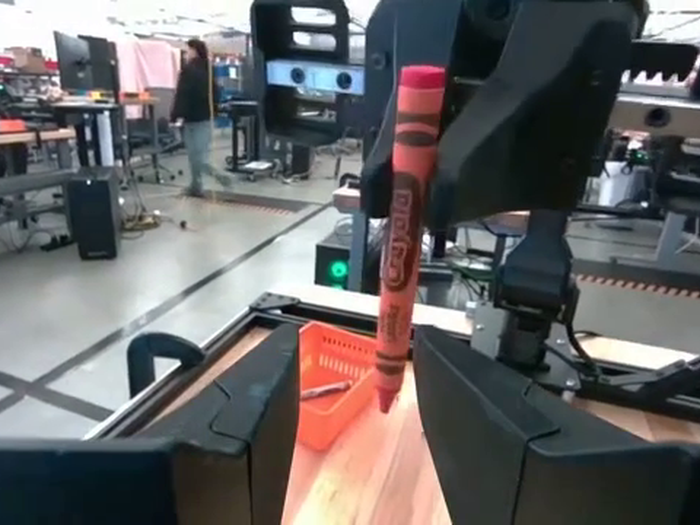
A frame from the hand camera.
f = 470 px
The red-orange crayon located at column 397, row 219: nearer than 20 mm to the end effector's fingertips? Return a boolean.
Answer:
false
